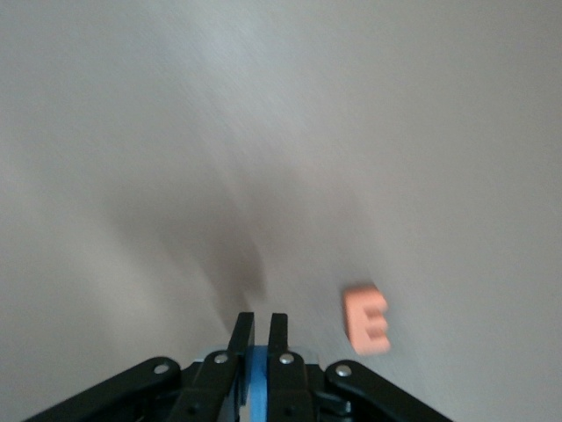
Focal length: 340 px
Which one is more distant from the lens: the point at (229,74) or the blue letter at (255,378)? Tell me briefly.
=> Farther: the point at (229,74)
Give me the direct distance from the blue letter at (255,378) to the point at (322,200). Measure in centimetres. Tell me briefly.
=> About 8.8 cm.
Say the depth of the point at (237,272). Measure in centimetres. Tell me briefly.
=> The camera is 17.6 cm from the point at (237,272).
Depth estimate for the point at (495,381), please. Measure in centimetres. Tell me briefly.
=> It's 19.6 cm away.
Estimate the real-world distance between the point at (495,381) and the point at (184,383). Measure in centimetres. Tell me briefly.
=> Looks like 18.2 cm.
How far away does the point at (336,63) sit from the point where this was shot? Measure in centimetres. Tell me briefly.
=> Roughly 16.4 cm.
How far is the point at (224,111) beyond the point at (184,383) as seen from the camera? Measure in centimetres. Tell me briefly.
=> Approximately 5.2 cm.
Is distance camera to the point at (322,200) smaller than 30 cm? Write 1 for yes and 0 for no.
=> 1
